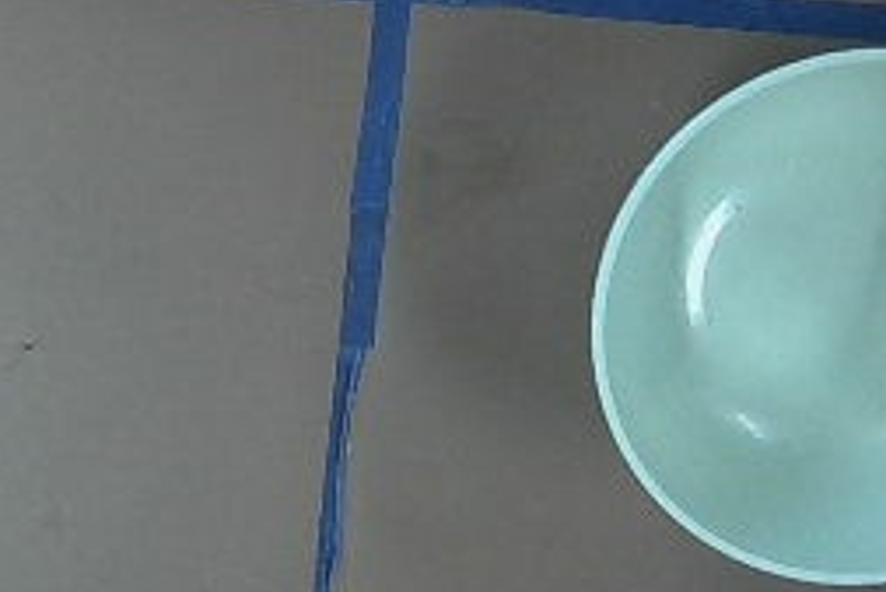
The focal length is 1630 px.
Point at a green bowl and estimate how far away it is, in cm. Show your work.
Position in the image: (870, 303)
Edge pixels: (866, 50), (866, 583)
Span in the image = 583 - 50 = 533 px
Physical span: about 13.5 cm
Depth = focal length * physical span / span in the image = 1630 * 13.5 / 533 = 41.3 cm
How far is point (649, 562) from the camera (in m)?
0.475
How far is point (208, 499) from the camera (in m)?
0.473
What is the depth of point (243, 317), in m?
0.463
